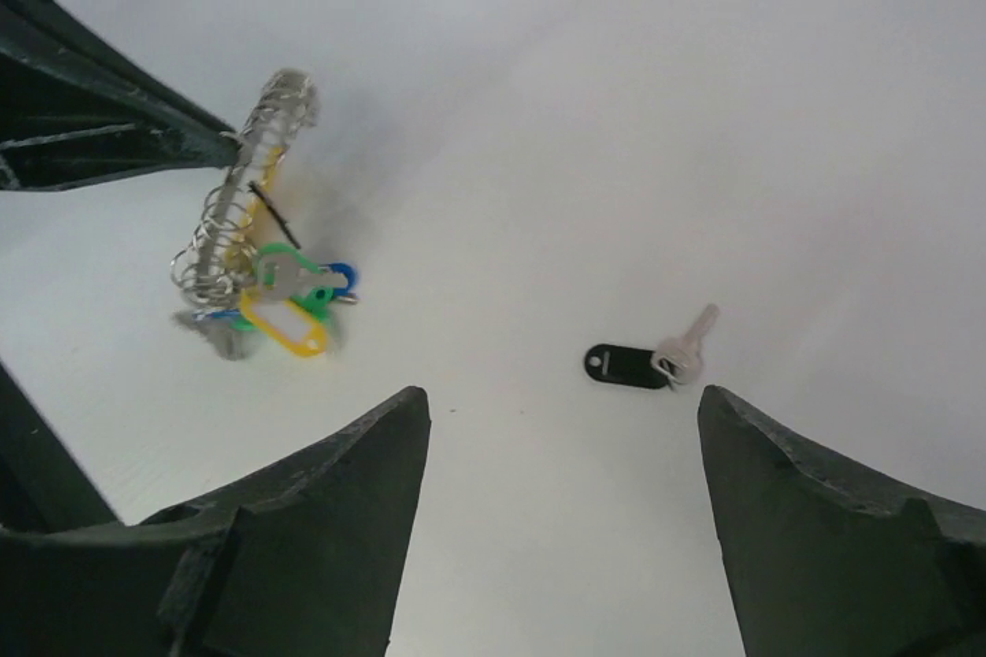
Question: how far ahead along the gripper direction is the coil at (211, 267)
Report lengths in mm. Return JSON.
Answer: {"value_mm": 123}

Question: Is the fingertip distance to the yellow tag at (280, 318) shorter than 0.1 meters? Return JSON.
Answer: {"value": false}

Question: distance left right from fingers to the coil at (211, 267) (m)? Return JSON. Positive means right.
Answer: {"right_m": -0.172}

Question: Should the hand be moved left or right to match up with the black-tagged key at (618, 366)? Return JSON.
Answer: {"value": "right"}

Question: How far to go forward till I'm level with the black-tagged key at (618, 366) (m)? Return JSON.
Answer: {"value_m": 0.104}

